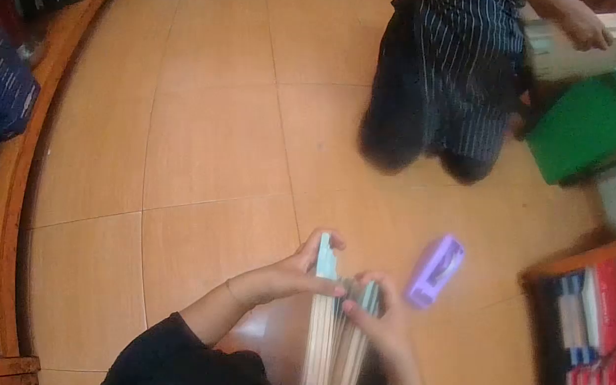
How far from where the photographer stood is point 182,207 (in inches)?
28.59

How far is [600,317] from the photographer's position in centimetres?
49.0

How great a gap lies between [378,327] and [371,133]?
0.569 metres

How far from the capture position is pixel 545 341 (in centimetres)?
63.6

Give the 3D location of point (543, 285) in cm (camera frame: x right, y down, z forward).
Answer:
(70.7, 25.1, 67.9)

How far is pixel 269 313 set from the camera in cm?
64.5

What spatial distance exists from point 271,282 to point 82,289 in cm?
57.0

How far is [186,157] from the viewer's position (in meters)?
0.797

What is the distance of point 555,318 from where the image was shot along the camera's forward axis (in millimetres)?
616

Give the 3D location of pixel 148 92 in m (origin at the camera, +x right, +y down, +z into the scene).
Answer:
(-0.534, -0.355, 0.891)

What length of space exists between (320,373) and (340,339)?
0.162 ft

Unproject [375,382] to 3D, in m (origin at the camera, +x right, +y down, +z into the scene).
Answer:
(0.092, 0.257, 0.350)

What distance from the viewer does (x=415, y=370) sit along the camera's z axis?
31.7 centimetres

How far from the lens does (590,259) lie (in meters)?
0.579

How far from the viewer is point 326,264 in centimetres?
38.0
